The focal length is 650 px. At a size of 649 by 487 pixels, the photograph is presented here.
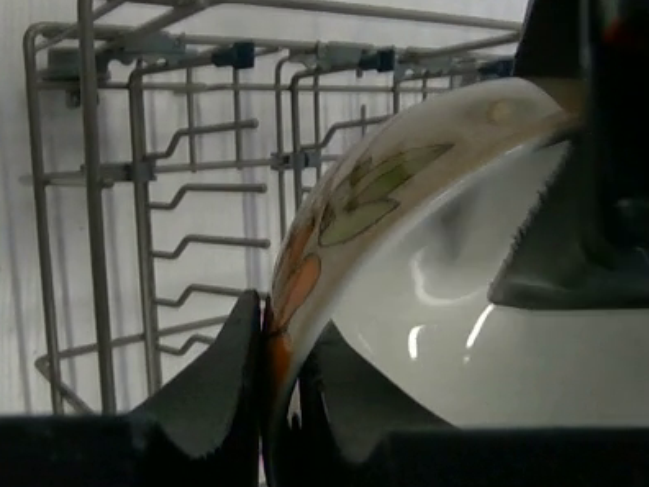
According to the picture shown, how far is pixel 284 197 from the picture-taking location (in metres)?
0.419

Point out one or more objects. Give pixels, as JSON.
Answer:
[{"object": "grey wire dish rack", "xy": [89, 168]}]

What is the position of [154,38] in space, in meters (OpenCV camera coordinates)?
(-0.077, -0.093, 0.286)

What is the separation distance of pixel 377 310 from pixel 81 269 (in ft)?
0.780

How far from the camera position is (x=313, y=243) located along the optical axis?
0.108m

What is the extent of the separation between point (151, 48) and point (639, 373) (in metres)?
0.231

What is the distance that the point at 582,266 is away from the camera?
0.324 feet

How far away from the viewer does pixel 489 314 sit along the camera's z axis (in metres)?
0.174

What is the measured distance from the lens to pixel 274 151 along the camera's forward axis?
41.4cm

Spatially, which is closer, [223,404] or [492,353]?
[223,404]

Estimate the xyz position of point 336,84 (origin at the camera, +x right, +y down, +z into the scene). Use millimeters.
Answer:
(8, -111, 447)

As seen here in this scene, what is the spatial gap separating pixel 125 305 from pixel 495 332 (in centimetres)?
25.0

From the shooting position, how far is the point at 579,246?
0.097 m

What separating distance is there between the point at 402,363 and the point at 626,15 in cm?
10.3

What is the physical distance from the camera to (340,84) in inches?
17.69

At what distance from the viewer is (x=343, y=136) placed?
1.464 ft

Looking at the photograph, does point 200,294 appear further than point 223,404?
Yes
